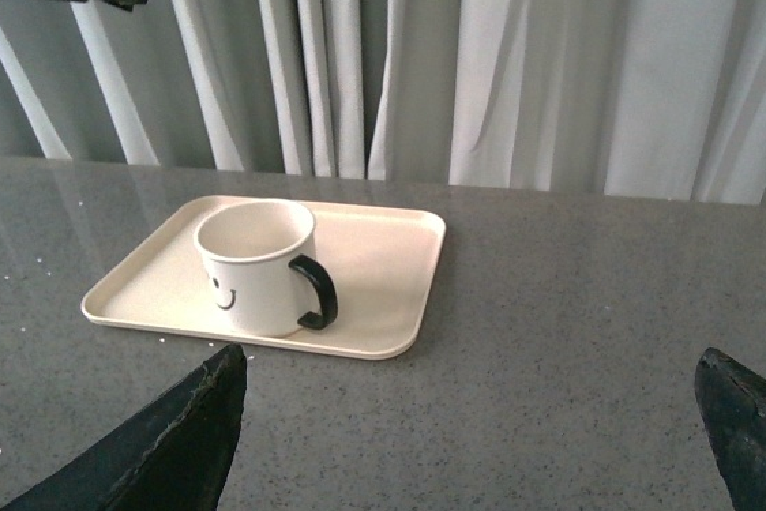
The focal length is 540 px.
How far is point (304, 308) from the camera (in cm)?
44.8
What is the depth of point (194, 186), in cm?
70.3
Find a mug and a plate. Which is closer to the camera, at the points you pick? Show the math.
Mug: at (256, 267), depth: about 40.2 cm
Plate: at (387, 262), depth: about 54.6 cm
Compare the depths: 40.2 < 54.6
Closer to the camera: mug
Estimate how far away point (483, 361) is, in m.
0.431
